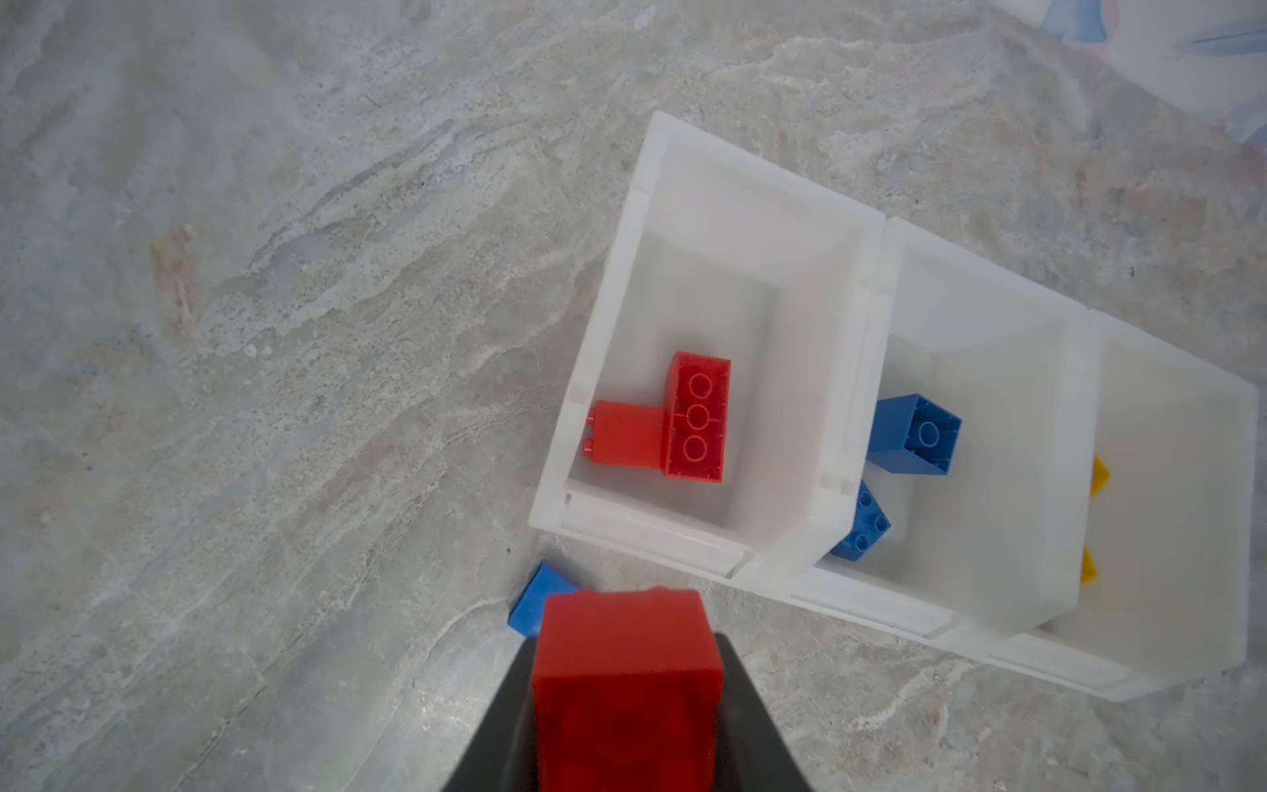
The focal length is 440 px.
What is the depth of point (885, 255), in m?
0.209
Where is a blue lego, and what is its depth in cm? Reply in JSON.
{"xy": [912, 427], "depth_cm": 24.9}
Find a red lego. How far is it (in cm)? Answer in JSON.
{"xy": [627, 669], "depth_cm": 6.9}
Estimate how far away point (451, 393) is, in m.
0.236
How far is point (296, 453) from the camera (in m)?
0.219
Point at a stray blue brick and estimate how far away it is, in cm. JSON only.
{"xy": [525, 612], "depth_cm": 21.8}
